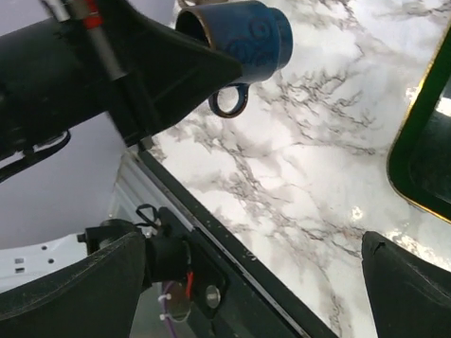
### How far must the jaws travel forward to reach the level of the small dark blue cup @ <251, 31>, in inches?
approximately 8 in

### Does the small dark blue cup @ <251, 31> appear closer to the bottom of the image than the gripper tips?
no

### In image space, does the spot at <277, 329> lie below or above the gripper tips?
below

